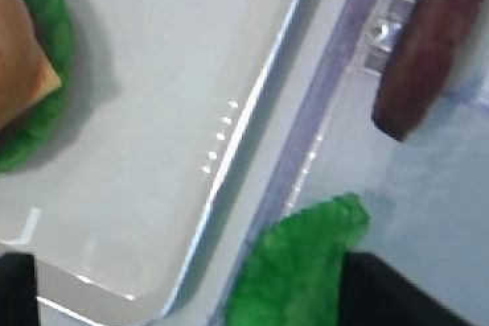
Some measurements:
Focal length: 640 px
Operator: How far past the fingertips, in the pointing direction, is the spare patty at (435, 16)? [centimetres]
Robot: 10.0 centimetres
Operator: Lateral offset direction of the spare patty at (435, 16) relative to the TCP: left or right?
Robot: Right
Operator: What up/down adjustment of the end effector, in its own frame, centers it on the spare patty at (435, 16)? [centimetres]
Robot: 3.6 centimetres up
